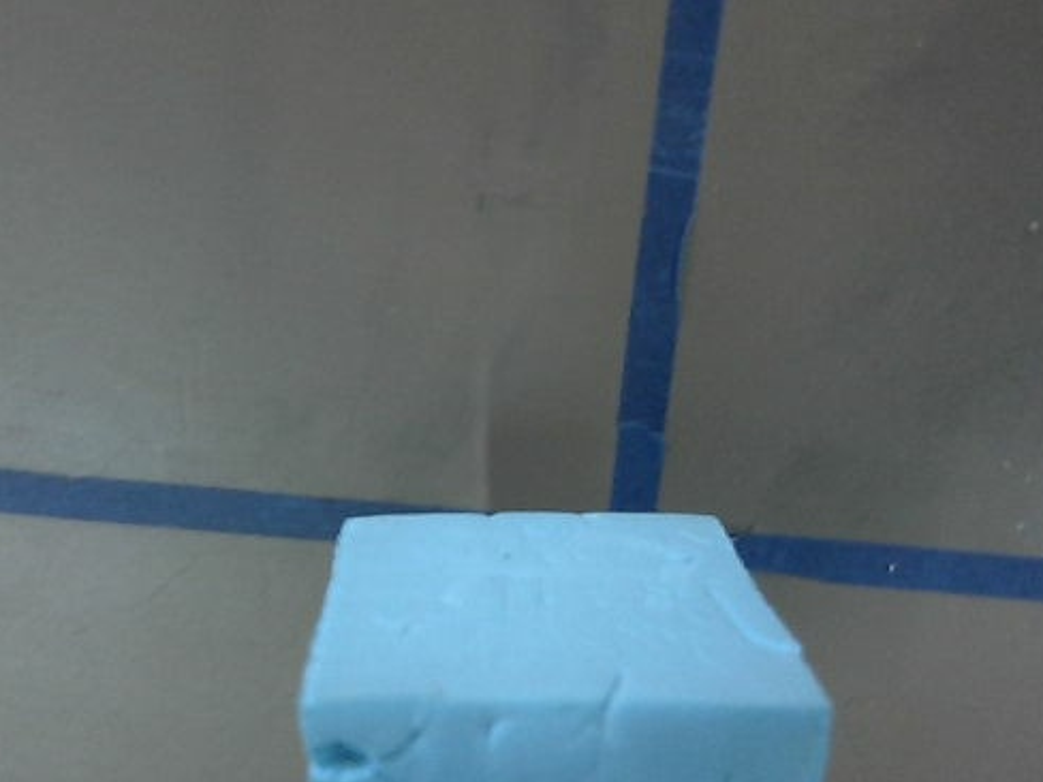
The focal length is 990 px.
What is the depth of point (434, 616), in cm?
12.6
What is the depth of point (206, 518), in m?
0.210
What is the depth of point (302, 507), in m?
0.209
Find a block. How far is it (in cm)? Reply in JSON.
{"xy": [567, 721], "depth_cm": 10.9}
